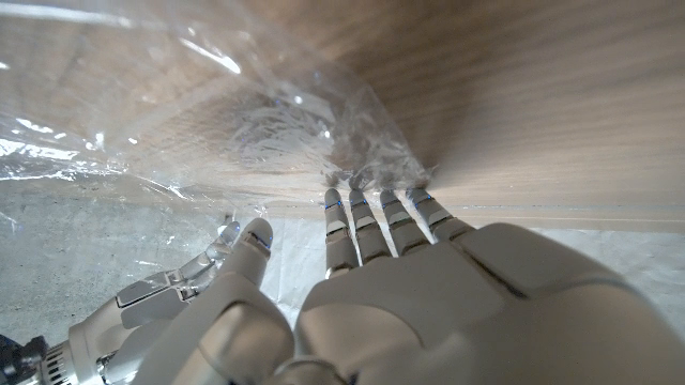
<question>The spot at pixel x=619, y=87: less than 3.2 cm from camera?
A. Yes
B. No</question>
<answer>B</answer>
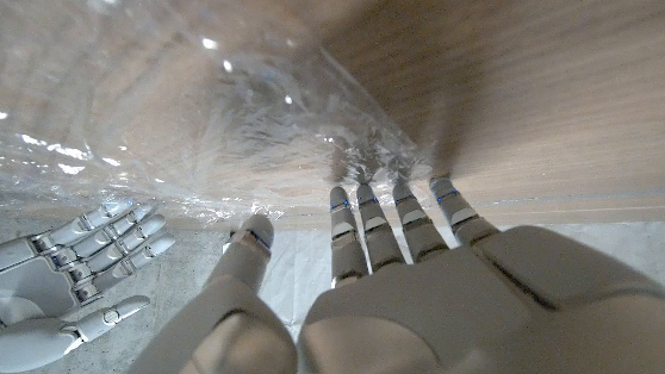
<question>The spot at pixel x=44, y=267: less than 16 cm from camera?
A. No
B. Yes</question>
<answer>A</answer>
